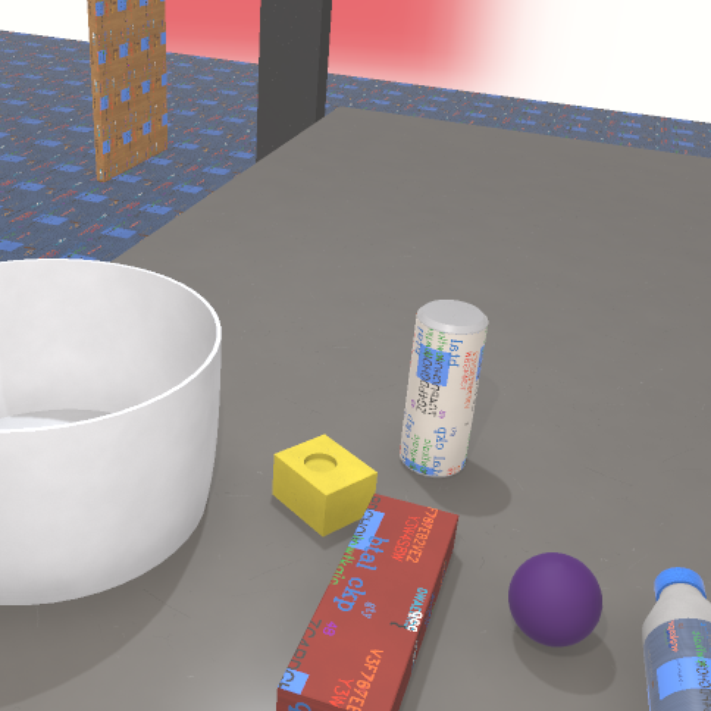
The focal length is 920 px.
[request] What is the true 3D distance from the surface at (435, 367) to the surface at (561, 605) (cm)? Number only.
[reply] 20.1
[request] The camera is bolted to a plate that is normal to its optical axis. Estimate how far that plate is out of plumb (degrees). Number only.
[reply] 28
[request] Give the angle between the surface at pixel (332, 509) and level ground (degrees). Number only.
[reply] 90
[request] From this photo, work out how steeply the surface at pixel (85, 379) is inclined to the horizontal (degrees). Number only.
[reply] 83
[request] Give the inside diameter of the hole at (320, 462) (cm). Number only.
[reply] 2.4
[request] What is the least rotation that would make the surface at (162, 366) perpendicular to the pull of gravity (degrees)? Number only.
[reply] 86
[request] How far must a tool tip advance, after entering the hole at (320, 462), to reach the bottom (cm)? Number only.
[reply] 0.5
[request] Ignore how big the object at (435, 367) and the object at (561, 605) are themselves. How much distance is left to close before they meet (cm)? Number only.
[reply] 13.7
